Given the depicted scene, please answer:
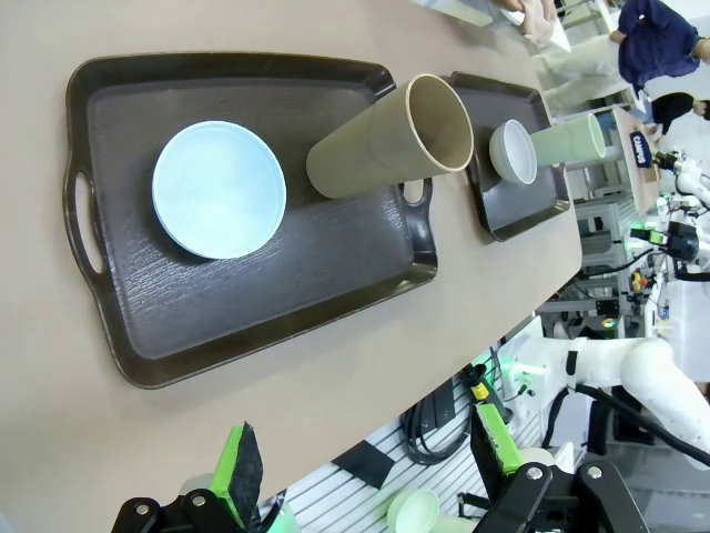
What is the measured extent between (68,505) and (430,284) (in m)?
0.544

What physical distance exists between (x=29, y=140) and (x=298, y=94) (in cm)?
30.1

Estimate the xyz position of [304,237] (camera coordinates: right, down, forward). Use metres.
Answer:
(-0.050, -0.042, 0.440)

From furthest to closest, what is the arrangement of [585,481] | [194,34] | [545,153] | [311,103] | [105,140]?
[545,153] > [311,103] > [194,34] > [105,140] > [585,481]

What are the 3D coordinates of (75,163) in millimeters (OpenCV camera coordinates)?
(-232, -94, 278)

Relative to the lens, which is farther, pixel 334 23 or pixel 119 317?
pixel 334 23

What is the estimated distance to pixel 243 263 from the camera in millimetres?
388

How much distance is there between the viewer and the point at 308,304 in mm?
441

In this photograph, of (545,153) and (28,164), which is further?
(545,153)

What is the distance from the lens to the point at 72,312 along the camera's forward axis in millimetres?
276

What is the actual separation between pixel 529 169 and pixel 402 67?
1.047ft

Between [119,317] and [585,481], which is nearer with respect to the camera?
[585,481]

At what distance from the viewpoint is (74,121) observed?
10.72 inches

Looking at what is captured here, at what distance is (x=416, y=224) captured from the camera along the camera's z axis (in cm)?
56.4

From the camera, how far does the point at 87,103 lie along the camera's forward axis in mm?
280

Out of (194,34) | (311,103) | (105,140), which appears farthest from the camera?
(311,103)

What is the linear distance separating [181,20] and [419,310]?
0.487m

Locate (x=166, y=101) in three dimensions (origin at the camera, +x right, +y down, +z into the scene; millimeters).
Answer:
(-174, -165, 332)

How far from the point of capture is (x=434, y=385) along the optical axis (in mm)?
602

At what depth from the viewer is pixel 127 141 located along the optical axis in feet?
1.013

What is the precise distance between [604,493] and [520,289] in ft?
2.694

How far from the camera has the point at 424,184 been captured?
58.9cm

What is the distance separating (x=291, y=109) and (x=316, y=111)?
1.50 inches
